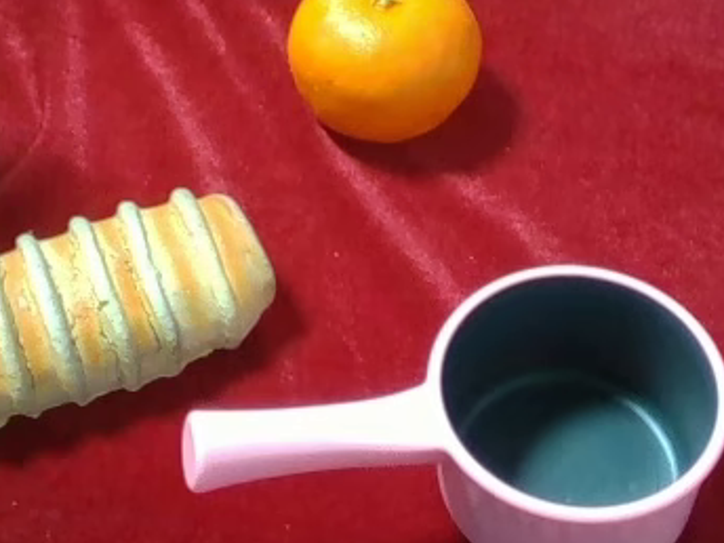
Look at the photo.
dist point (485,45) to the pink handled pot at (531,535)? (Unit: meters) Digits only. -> 0.250
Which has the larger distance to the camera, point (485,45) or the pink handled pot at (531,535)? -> point (485,45)
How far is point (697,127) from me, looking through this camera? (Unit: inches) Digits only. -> 19.8
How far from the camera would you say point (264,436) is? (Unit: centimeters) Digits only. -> 34.9
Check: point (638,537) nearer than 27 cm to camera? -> nope
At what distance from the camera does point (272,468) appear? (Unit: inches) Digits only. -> 13.8
